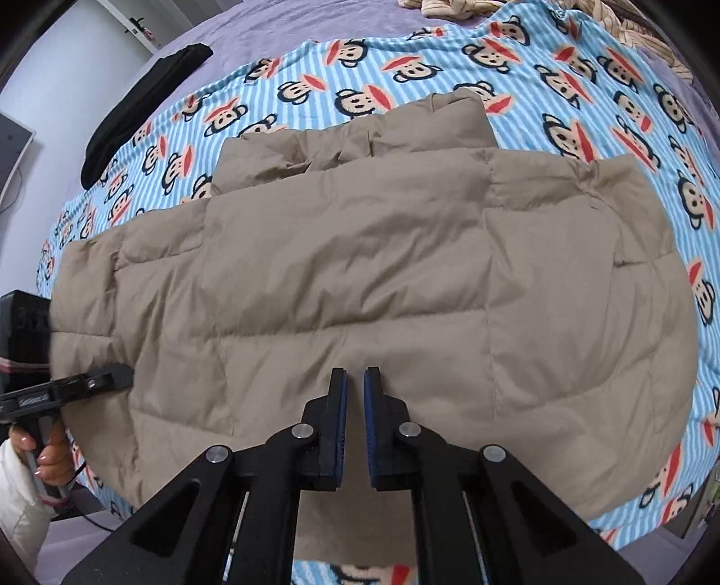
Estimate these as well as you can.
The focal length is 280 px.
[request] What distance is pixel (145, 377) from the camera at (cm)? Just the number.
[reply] 15.7
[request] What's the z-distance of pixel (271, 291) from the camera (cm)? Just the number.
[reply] 13.5
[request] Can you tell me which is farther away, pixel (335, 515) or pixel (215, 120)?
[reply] pixel (215, 120)
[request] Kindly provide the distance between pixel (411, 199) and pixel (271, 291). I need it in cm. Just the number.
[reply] 8.6
